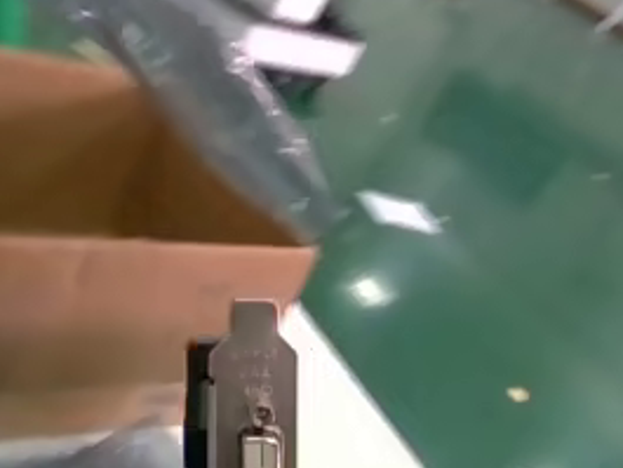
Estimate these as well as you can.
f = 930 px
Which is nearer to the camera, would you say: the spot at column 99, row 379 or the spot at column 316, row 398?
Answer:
The spot at column 99, row 379.
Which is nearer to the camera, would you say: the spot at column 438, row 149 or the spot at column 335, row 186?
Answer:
The spot at column 335, row 186.
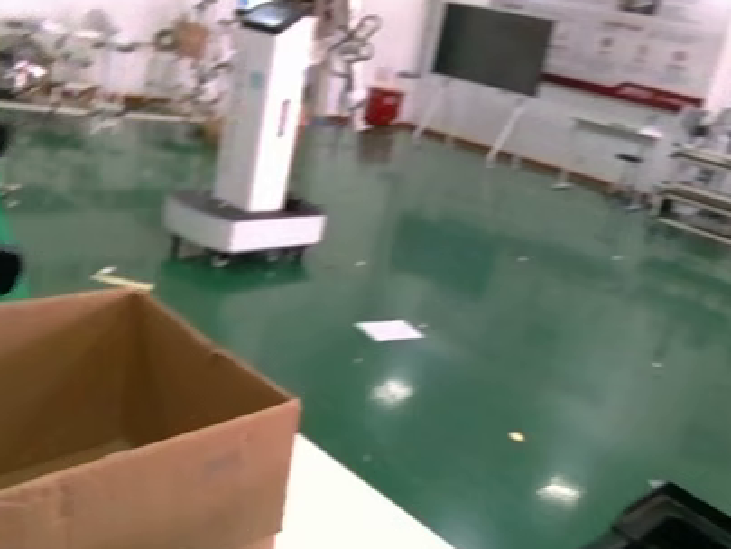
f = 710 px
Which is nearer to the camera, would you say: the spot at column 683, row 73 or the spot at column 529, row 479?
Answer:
The spot at column 529, row 479.
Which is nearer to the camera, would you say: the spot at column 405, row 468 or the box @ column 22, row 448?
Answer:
The box @ column 22, row 448.
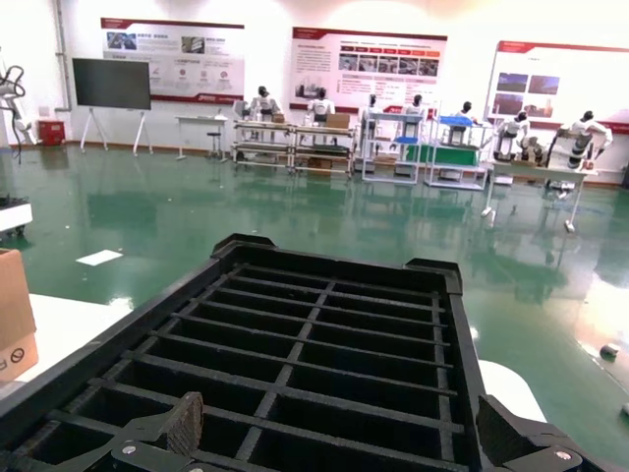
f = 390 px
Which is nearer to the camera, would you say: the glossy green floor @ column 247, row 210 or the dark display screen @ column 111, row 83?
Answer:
The glossy green floor.
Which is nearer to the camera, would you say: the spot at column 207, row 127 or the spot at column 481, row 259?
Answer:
The spot at column 481, row 259.
